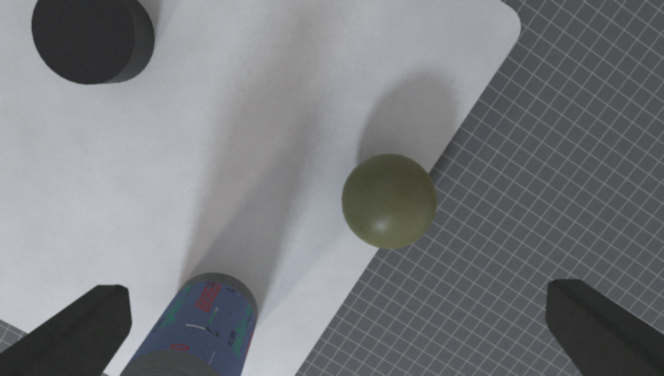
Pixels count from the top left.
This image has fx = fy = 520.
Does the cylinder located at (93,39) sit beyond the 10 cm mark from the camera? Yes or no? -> yes
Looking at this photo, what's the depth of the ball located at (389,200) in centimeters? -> Close to 28.1 cm.
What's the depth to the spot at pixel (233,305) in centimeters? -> Roughly 31.9 cm.
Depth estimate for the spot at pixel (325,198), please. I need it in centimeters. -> 33.9 cm, roughly.
